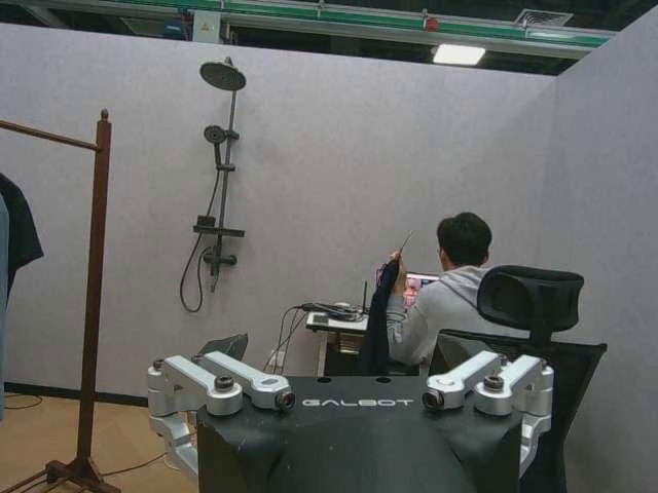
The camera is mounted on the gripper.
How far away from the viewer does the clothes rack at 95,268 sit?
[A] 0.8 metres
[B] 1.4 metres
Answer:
B
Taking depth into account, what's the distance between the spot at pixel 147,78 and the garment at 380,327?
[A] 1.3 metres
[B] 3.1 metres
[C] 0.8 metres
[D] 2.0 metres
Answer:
D
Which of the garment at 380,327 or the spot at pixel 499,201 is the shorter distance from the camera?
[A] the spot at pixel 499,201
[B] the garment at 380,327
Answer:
B
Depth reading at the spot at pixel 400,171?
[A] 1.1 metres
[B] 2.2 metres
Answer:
B
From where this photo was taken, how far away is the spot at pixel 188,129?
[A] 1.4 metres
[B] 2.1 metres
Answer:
B
